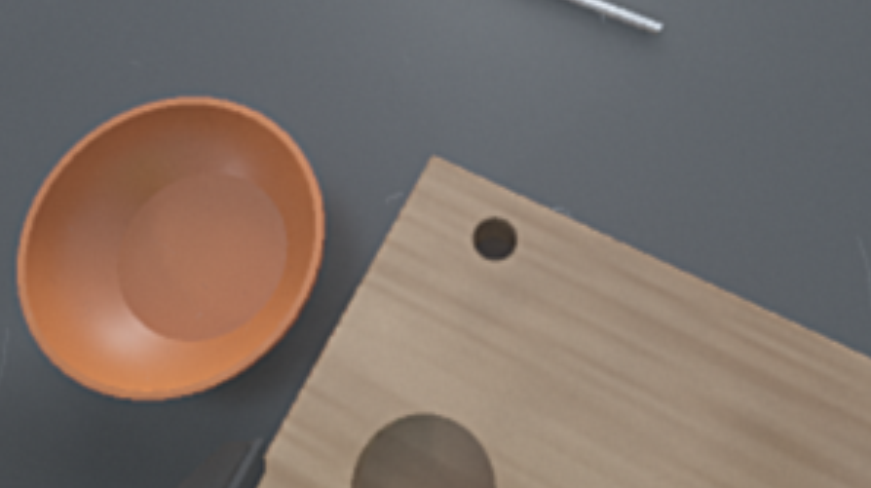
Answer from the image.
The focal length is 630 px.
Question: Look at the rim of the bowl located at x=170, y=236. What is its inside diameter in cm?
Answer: 7.9

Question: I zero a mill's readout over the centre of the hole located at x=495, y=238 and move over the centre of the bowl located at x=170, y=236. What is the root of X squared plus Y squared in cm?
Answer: 8.6

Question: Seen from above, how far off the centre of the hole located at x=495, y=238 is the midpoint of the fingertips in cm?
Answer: 4.3

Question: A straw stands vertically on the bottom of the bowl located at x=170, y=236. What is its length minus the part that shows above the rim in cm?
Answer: 2.0

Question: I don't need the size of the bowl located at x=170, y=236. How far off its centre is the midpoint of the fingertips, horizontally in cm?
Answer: 11.0

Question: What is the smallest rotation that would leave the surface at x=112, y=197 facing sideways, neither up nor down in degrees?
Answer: 46

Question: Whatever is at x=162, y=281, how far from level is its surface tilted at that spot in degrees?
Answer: 0

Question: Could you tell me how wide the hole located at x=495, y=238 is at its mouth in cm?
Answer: 1.0

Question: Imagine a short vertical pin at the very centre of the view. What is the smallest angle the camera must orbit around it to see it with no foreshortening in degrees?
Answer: 76

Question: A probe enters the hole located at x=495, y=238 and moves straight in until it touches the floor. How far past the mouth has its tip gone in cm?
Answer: 1.8

